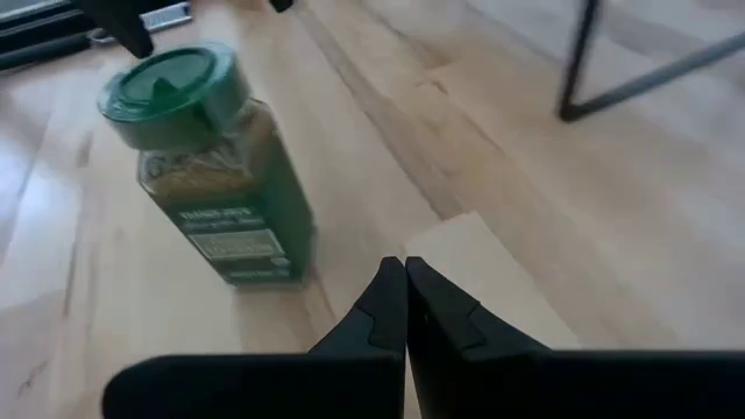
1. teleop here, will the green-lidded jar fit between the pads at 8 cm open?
yes
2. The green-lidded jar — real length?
10.6 cm
